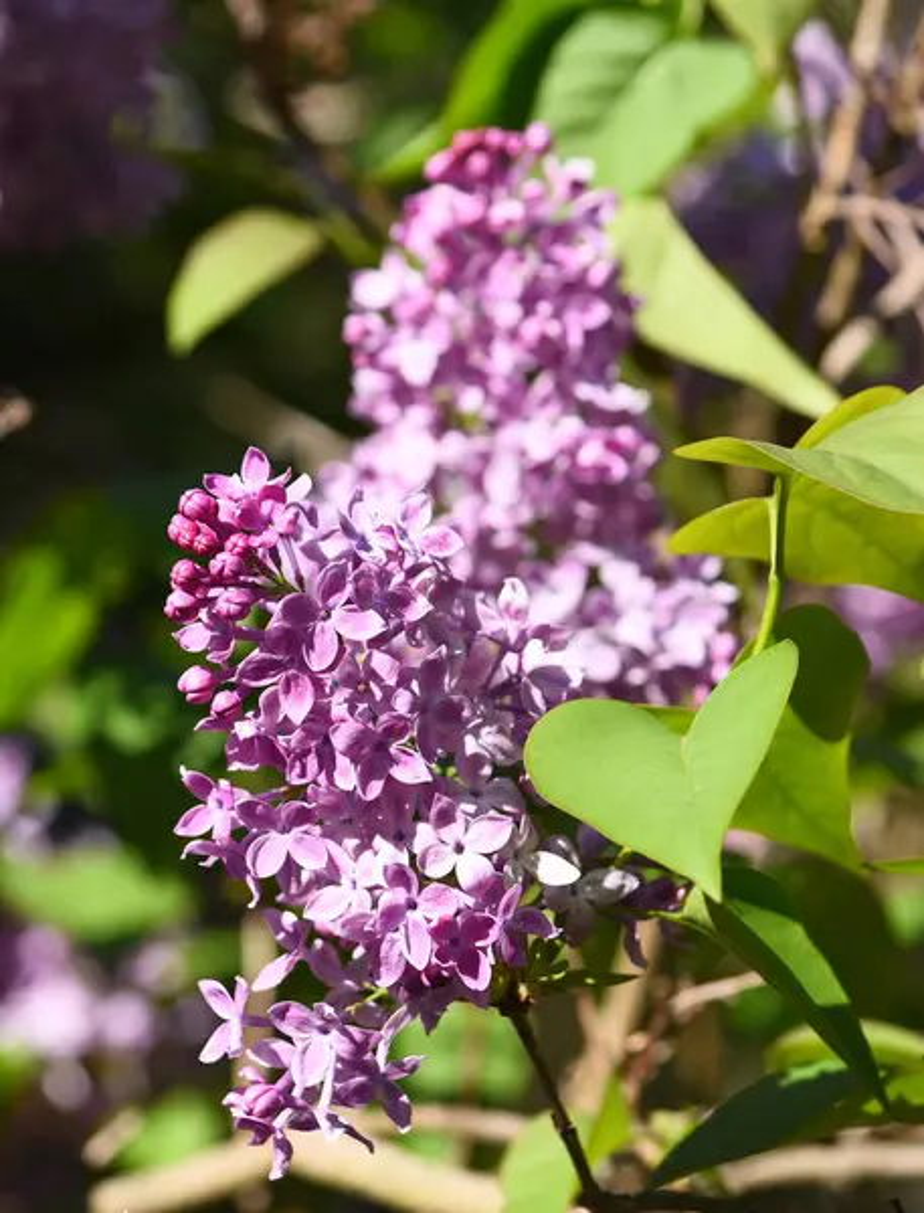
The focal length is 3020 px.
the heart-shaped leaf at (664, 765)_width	2.0 in
